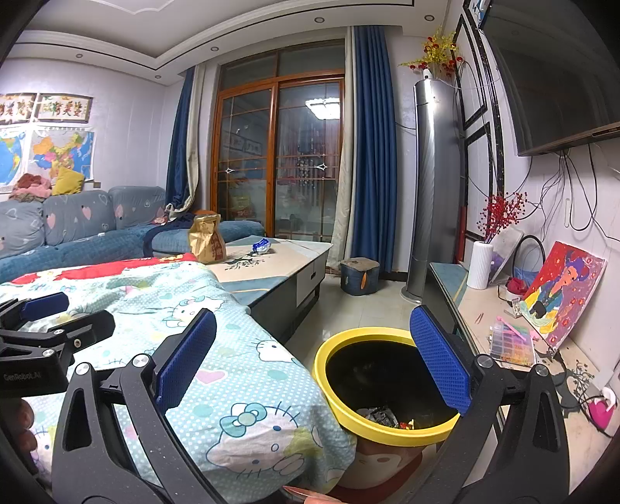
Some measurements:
1. Camera-to-point at (162, 119) range, in m? Leave out the unit.
2.83
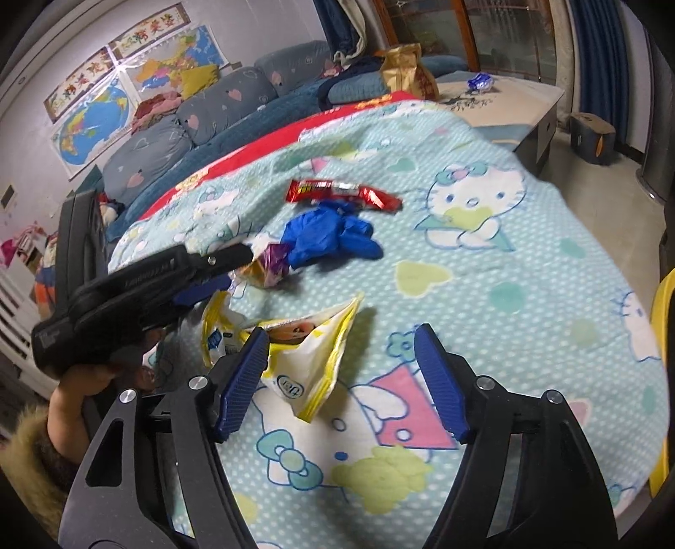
2. Camera-to-point at (238, 146) range, in m? Leave out the unit.
1.64
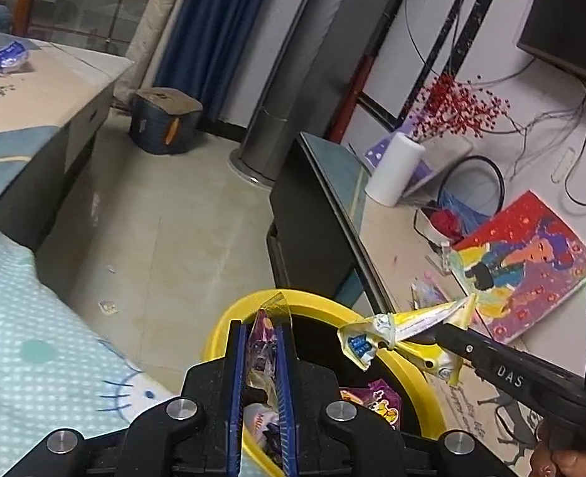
3. Camera-to-point at (85, 352) range, in m? Leave out the unit.
0.21
